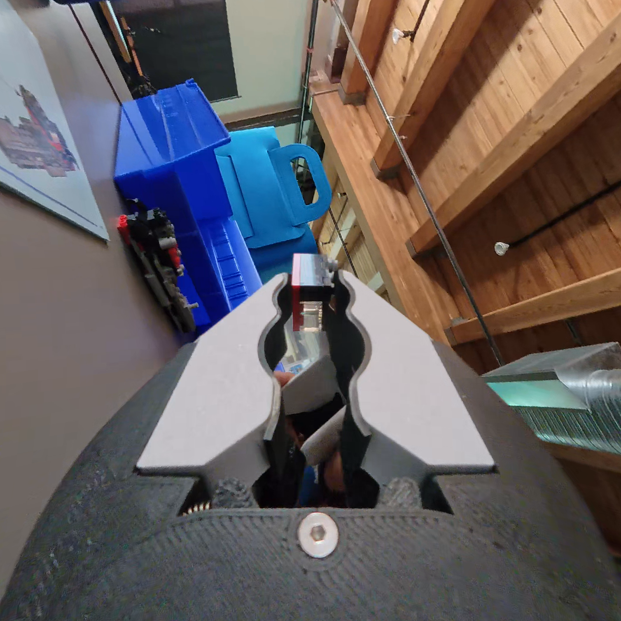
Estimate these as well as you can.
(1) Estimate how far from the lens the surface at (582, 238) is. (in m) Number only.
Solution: 2.471
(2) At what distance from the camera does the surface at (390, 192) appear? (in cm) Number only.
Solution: 448.3
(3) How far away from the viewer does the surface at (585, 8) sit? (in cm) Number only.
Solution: 203.1
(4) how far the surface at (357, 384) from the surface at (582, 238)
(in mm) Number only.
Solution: 3196
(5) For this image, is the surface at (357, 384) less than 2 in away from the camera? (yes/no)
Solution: no
